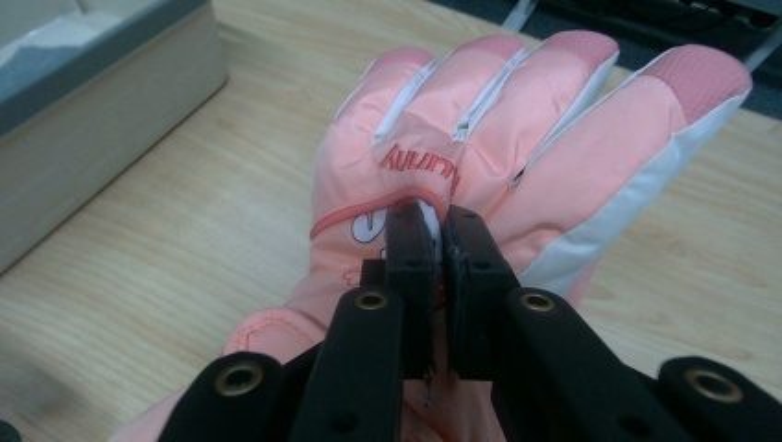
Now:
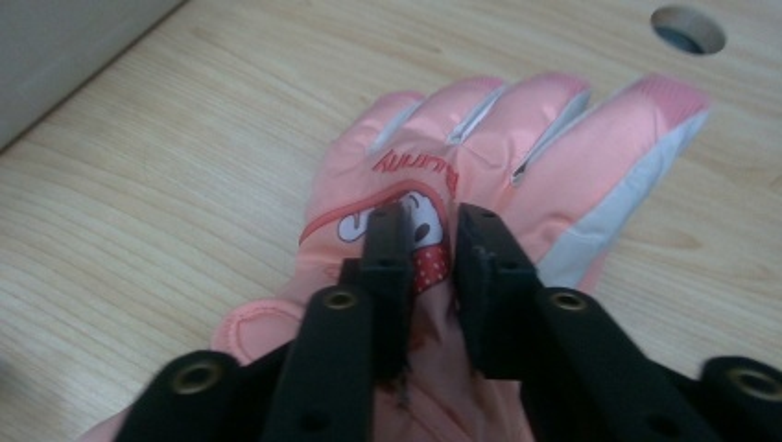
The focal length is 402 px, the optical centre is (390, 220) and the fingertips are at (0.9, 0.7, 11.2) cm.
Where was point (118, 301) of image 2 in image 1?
[157, 341]
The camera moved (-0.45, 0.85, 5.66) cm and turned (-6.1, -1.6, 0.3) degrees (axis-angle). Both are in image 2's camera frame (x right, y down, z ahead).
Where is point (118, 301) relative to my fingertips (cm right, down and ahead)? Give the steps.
Same point in image 1: (157, 341)
Lens distortion: small
Without the rotation = (157, 341) rotated by (6.1, 1.6, -0.3) degrees = (178, 295)
Shift in x = 178 - 118 = 60 px
Pixels from centre = 178 - 390 = -212 px
Depth = (focal length · move right - pixels from centre · move ahead) / shift = (402 · (-0.45) - (-212) · 5.66) / 60 = (-180.9 - (-1199.92)) / 60 = 1019.02 / 60 = 17.0 cm
Right of the camera = (x - centre x) · depth / focal length = (118 - 390) · 17.0 / 402 = -11.5 cm
Down from the camera = (y - centre y) · depth / focal length = (301 - 220) · 17.0 / 402 = 3.4 cm
Offset = (right, down, depth) - fingertips = (-11.5, 3.4, 17.0) - (0.9, 0.7, 11.2) = (-12.4, 2.7, 5.8) cm
Between the fingers? no
